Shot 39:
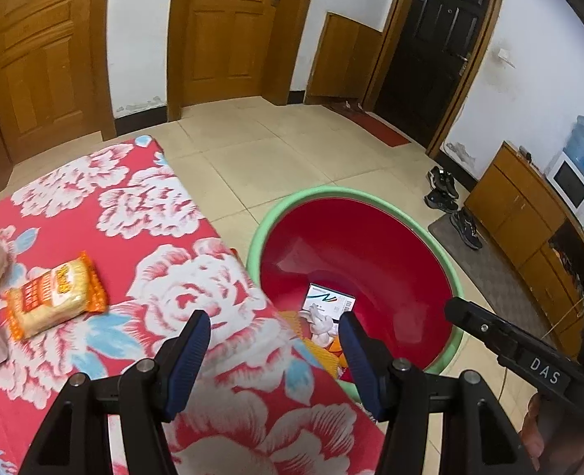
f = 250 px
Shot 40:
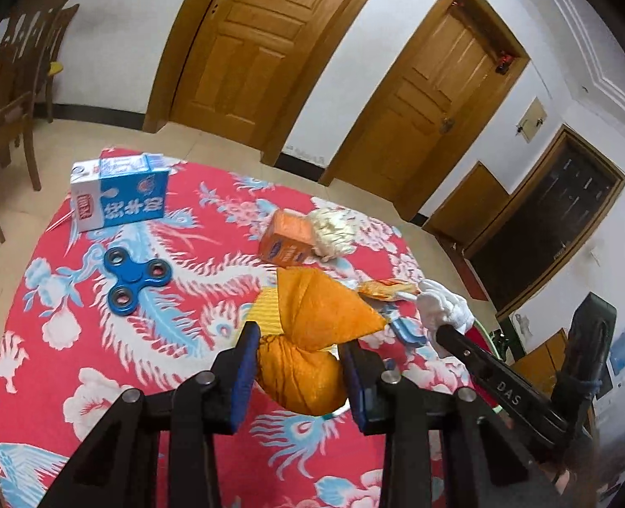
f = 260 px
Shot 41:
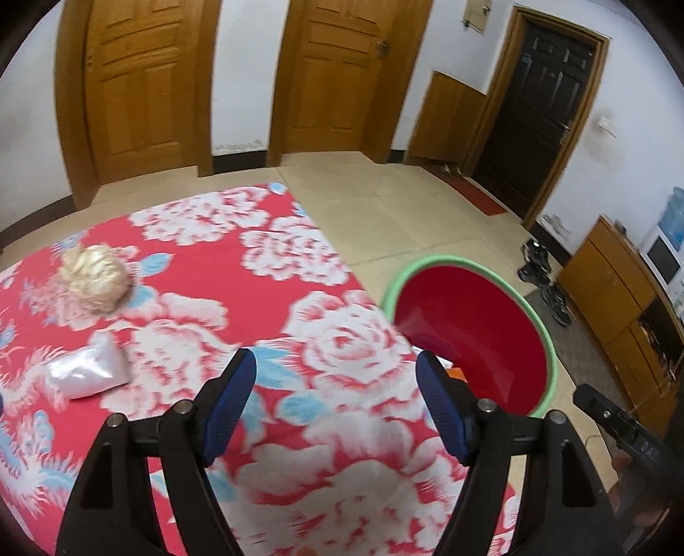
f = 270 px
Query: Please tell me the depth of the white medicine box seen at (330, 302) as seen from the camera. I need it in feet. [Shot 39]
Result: 1.5
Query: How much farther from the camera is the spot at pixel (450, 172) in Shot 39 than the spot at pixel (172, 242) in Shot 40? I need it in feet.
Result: 5.3
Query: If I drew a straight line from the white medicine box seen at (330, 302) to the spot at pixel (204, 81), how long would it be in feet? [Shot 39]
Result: 6.0
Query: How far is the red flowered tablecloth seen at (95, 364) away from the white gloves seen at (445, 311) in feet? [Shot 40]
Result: 0.9
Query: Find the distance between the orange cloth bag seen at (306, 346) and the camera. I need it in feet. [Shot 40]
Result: 0.3
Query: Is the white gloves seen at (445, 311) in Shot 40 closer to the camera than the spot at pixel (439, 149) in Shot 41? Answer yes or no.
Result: Yes
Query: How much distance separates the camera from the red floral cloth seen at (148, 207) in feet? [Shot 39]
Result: 0.7
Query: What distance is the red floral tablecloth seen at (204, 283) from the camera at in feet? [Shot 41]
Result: 0.7
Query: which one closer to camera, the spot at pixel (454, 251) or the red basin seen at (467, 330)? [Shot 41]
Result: red basin seen at (467, 330)
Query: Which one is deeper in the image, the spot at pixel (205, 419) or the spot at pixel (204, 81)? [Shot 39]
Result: spot at pixel (204, 81)
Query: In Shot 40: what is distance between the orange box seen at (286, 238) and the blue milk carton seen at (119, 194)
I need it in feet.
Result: 0.6
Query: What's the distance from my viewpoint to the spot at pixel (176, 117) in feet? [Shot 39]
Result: 4.7
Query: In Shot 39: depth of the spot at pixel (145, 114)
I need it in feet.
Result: 4.1
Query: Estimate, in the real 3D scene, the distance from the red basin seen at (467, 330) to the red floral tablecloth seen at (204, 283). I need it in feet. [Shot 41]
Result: 1.3
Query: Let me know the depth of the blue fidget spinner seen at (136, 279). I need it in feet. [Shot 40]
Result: 0.6
